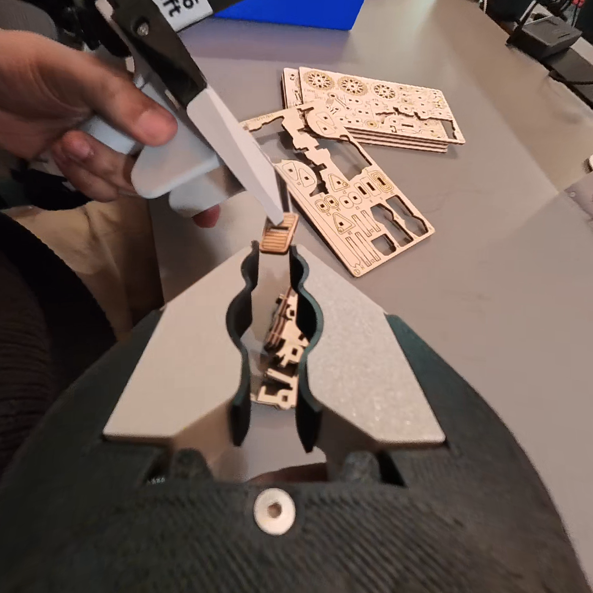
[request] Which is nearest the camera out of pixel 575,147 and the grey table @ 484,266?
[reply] The grey table @ 484,266 is nearer the lens.
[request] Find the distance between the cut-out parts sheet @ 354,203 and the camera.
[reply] Maybe 27 cm.
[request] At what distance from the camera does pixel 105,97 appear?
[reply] It's 14 cm away.
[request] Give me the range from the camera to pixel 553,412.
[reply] Around 24 cm.
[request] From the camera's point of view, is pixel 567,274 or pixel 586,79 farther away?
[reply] Pixel 586,79, it's more distant.
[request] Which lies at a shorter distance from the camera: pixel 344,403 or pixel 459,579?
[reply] Pixel 459,579 is in front.
